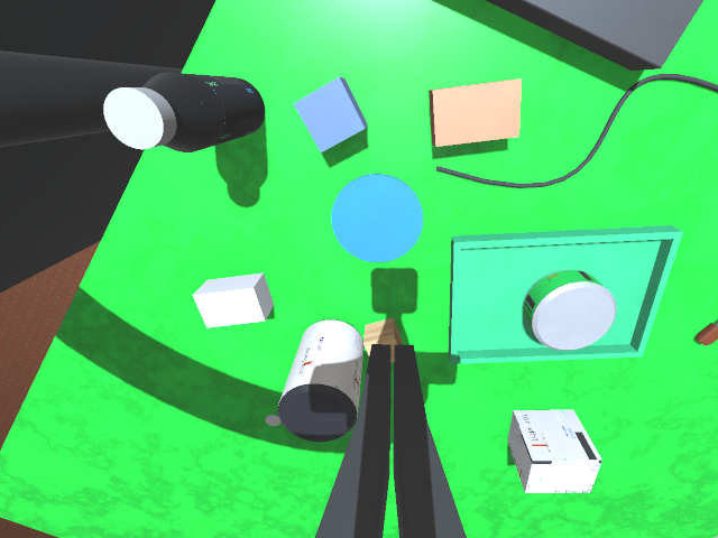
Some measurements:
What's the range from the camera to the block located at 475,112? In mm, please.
~284 mm
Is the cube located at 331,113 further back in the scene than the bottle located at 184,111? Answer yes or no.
Yes
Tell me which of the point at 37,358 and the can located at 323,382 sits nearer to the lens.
The can located at 323,382
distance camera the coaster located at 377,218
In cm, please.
~35.9 cm
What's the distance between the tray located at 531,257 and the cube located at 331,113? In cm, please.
~24.2 cm
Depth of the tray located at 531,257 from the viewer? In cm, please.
~36.5 cm
